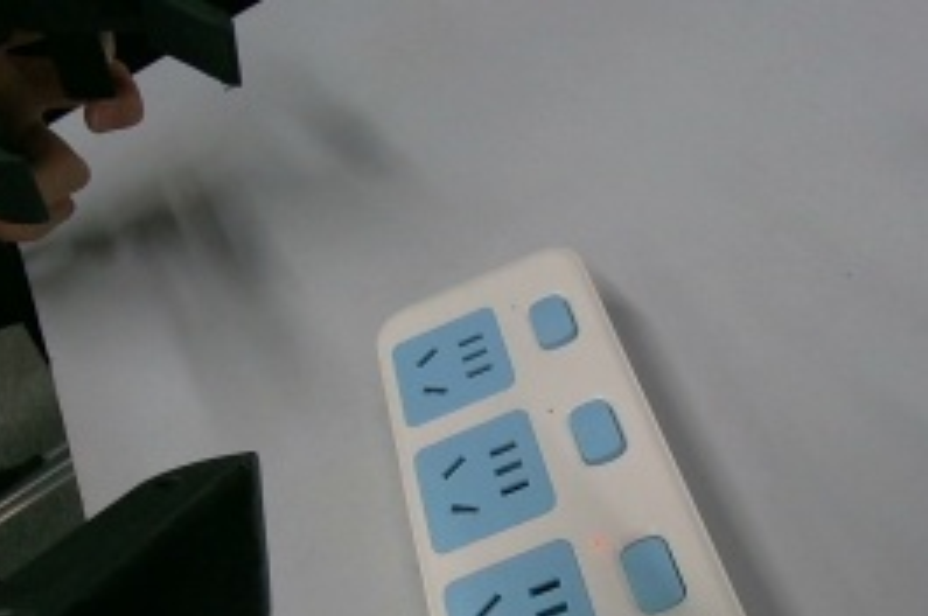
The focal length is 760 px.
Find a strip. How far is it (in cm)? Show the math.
Pixel: (572, 533)
Edges: (426, 591), (708, 535)
Span in pixels = sqrt((708 - 426)**2 + (591 - 535)**2) = 288 px
Real span ~ 7.1 cm
Distance = focal length * real span / span in pixels = 760 * 7.1 / 288 = 18.7 cm
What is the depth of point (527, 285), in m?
0.237
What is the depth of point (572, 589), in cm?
17.9
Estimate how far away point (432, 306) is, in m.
0.245
